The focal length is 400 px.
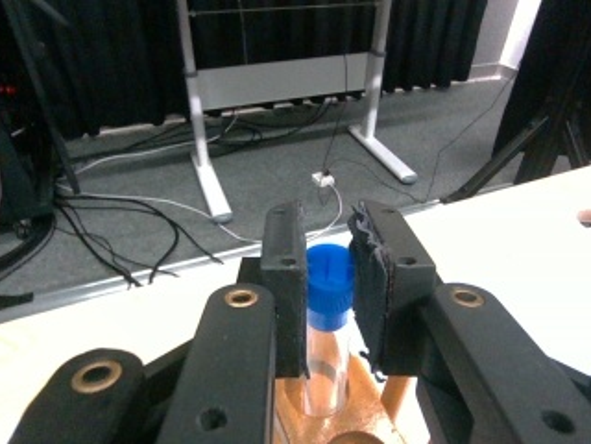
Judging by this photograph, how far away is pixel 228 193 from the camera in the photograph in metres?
1.48

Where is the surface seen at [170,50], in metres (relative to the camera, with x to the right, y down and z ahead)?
(-0.553, -0.757, 1.758)

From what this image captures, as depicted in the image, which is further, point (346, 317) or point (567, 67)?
point (567, 67)

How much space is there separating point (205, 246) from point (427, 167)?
95.6 centimetres

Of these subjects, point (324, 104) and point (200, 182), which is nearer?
point (200, 182)

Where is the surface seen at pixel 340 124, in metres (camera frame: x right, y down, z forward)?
(0.219, -0.471, 1.949)

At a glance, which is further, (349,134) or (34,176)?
(349,134)

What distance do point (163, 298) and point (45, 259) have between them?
108.9 centimetres

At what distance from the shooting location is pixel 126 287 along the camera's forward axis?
1.10 m

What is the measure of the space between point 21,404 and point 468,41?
101.01 inches

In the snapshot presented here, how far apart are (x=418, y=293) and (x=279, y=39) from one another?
186.7 centimetres

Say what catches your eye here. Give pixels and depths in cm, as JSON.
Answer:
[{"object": "blue-capped test tube", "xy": [327, 324], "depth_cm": 8.9}]

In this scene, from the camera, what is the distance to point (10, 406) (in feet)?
0.77

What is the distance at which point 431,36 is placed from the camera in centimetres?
212.4

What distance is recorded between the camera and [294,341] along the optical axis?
0.256 feet

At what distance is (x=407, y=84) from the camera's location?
88.38 inches

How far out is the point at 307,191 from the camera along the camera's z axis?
4.882 feet

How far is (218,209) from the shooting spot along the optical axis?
1343 millimetres
